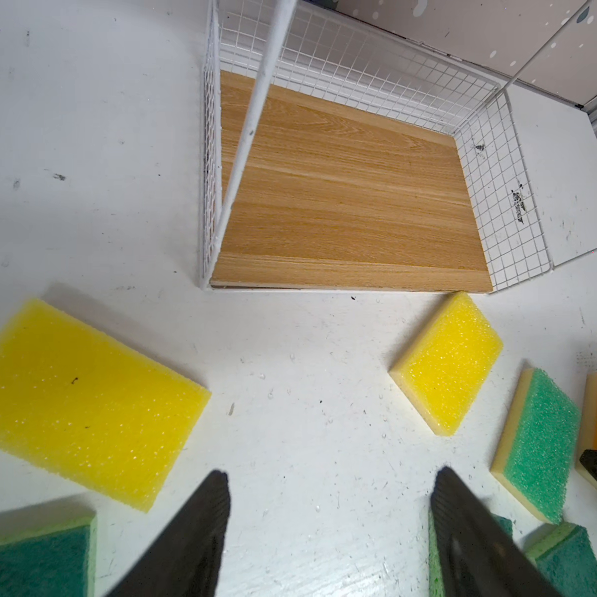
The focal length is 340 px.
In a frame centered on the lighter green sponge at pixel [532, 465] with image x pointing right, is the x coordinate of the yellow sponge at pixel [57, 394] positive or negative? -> Negative
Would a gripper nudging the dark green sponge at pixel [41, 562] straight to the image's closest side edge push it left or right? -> Left
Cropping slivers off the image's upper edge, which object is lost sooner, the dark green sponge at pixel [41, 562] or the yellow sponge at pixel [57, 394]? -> The yellow sponge
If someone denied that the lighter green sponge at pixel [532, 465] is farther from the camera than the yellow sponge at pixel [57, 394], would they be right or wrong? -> Wrong
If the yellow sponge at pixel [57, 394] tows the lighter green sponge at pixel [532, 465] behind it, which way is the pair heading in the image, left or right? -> Left
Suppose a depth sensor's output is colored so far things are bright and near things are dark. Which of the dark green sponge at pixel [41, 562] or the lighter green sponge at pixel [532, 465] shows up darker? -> The dark green sponge
